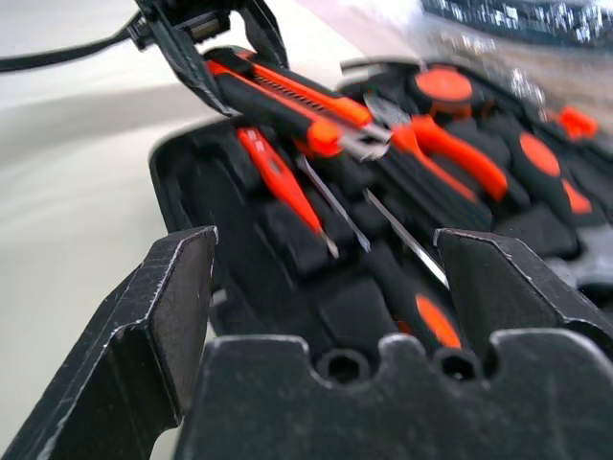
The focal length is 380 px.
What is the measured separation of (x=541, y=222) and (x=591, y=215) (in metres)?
0.035

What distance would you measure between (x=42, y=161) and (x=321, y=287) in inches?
9.36

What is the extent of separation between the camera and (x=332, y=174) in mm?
258

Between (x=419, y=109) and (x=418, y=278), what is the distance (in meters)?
0.161

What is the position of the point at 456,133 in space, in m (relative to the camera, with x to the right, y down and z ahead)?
(0.115, -0.069, 0.287)

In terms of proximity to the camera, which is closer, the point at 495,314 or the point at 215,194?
the point at 495,314

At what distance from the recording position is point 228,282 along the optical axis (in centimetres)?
19.6

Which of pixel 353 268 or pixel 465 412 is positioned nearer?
pixel 465 412

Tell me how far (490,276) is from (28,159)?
332 mm

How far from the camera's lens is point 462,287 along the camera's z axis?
0.091 meters

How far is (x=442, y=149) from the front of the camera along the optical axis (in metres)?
0.275

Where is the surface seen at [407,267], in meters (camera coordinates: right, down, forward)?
(0.058, 0.024, 0.212)

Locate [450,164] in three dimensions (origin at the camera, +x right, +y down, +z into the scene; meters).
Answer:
(0.104, -0.043, 0.269)

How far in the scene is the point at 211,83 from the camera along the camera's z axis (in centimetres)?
20.5

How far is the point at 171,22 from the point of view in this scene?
0.704 ft

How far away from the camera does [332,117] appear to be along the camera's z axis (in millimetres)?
172

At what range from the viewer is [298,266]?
21.0 cm

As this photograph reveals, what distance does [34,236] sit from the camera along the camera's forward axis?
0.790ft

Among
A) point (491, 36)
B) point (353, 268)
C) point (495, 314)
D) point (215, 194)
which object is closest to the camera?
point (495, 314)

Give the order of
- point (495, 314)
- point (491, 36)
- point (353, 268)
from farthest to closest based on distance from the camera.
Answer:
point (491, 36) → point (353, 268) → point (495, 314)

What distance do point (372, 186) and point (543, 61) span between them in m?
0.252

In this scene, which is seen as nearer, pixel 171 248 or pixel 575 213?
pixel 171 248
